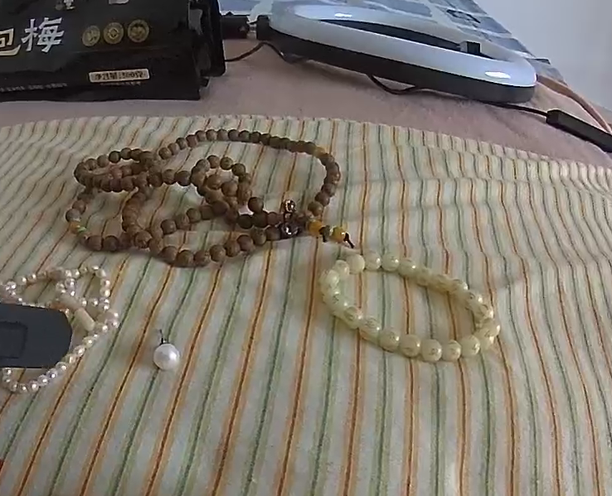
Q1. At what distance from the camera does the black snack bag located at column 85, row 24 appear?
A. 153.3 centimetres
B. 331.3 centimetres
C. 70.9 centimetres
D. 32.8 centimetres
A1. D

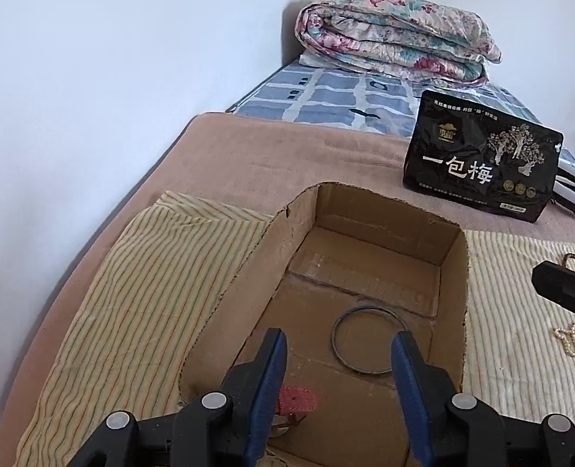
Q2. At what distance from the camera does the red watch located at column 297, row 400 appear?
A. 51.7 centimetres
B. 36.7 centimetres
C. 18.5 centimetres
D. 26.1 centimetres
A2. C

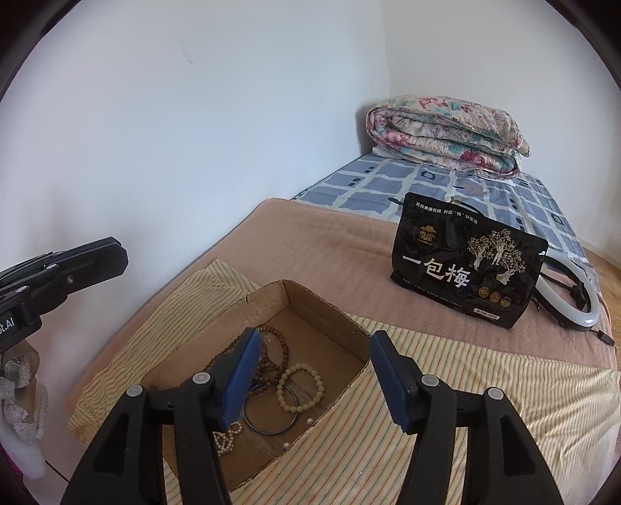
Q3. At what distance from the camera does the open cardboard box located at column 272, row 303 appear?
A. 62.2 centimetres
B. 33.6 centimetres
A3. B

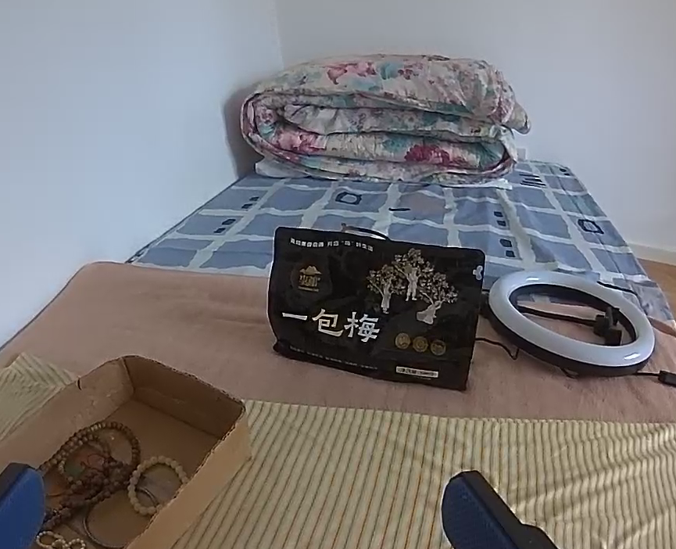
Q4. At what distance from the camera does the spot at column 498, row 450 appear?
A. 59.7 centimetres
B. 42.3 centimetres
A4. B

